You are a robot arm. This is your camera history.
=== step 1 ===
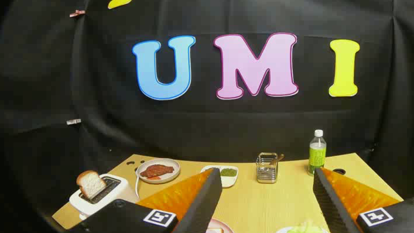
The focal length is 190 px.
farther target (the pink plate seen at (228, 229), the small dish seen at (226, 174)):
the small dish
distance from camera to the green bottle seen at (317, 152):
23.2 inches
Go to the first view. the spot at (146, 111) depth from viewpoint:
38.7 inches
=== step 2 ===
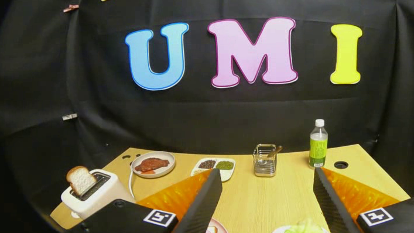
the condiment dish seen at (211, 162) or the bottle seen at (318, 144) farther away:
the condiment dish
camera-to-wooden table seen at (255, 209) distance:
19.3 inches
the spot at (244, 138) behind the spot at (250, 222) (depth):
16.9 inches
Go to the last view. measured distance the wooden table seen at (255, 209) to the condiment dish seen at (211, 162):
12.8 inches
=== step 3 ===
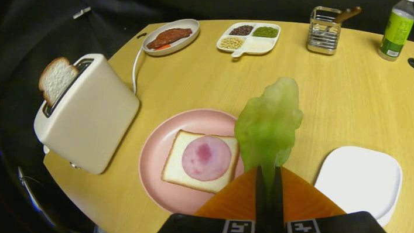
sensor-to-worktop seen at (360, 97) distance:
11.0 inches
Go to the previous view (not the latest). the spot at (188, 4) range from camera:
28.7 inches
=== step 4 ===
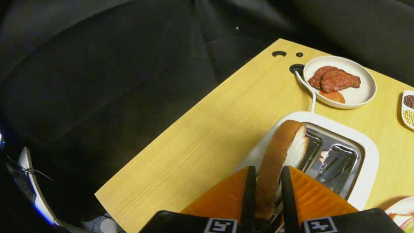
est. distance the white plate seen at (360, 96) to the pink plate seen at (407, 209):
13.6 inches
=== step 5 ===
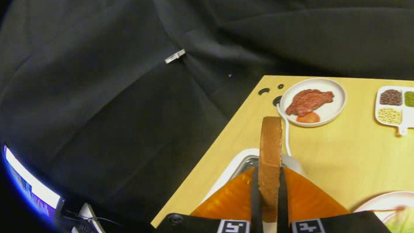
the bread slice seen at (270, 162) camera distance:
4.7 inches
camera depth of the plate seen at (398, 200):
7.6 inches
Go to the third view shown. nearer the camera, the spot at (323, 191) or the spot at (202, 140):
the spot at (323, 191)
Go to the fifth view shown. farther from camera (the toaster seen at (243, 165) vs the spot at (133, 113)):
the spot at (133, 113)
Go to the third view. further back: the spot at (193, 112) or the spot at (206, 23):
the spot at (206, 23)
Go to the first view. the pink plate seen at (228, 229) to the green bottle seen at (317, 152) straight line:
16.9 inches
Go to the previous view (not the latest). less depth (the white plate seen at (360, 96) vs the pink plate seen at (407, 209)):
the pink plate
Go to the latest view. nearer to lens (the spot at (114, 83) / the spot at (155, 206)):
the spot at (114, 83)
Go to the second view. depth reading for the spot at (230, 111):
33.2 inches
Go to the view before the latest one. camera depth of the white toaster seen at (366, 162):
5.3 inches
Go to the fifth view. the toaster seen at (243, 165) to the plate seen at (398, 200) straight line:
12.5 inches
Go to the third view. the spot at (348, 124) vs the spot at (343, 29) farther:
the spot at (343, 29)
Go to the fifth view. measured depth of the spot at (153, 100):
34.0 inches
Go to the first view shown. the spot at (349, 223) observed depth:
2.3 inches
